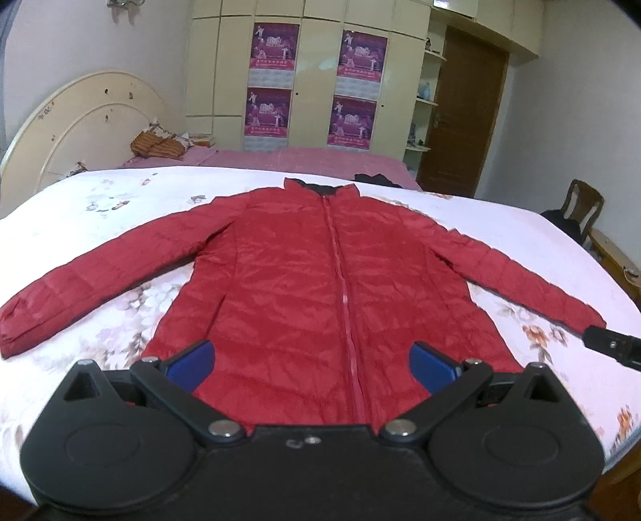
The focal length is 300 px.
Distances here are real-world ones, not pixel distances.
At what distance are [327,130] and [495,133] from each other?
198.4 centimetres

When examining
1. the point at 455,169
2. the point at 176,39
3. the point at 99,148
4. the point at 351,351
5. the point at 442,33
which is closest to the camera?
the point at 351,351

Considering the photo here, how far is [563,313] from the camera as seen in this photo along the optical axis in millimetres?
410

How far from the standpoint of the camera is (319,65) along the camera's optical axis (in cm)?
206.4

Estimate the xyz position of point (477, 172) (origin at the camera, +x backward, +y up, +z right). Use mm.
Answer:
(-3007, 1168, 1930)

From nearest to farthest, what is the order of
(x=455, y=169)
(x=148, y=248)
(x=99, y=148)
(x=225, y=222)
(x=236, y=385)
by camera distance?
(x=236, y=385), (x=148, y=248), (x=225, y=222), (x=99, y=148), (x=455, y=169)

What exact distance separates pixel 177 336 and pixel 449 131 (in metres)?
3.338

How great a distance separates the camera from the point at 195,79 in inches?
81.10

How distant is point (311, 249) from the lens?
47.5 cm

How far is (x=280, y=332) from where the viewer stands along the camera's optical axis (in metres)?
0.320

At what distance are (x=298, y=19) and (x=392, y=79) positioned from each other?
3.164 feet

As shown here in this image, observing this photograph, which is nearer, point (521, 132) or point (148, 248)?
point (148, 248)

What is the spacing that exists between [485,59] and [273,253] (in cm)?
344.4

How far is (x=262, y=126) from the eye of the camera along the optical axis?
2383mm

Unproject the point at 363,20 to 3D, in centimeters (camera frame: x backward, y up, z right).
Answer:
(-179.0, 206.9, 40.7)

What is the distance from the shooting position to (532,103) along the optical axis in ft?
6.655

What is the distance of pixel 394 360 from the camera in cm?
30.0

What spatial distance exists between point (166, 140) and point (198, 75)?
0.904m

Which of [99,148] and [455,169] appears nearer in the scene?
[99,148]

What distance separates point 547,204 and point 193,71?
3360 millimetres

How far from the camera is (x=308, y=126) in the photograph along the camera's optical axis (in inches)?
94.69

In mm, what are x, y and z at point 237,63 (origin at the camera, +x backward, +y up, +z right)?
(-2015, 1753, -647)

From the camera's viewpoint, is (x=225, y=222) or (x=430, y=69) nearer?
(x=225, y=222)
